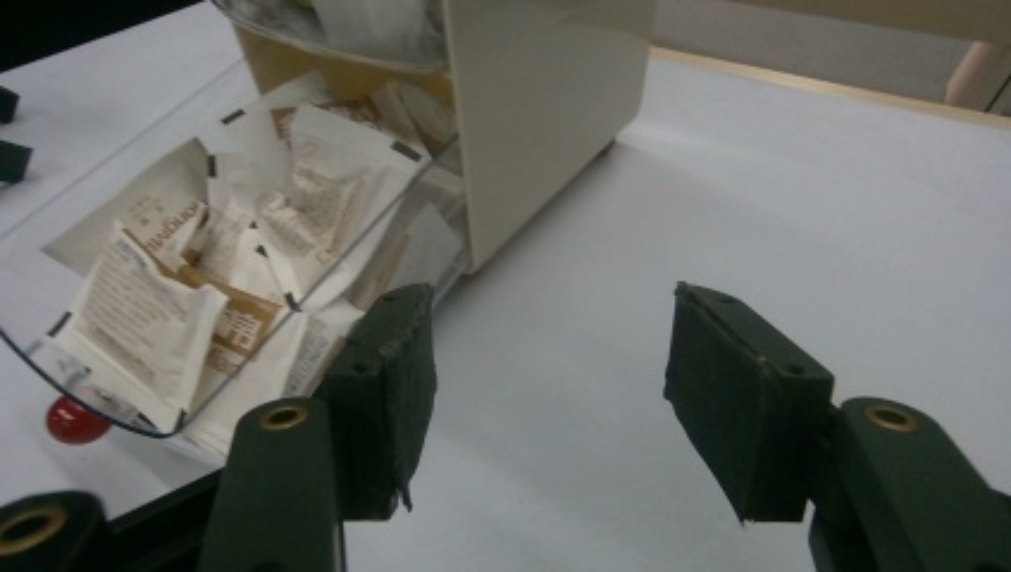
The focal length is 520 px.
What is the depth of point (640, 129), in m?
0.325
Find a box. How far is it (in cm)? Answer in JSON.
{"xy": [537, 108], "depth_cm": 20.3}
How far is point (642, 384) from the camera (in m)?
0.201
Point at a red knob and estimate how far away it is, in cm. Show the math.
Pixel: (75, 420)
Edges: (47, 410), (96, 438)
Apparent size = √((96 - 47)² + (438 - 410)²) = 56 px
True size ≈ 1.6 cm
Depth = focal length × true size / apparent size = 520 × 1.6 / 56 = 14.9 cm
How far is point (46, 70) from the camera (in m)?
0.412
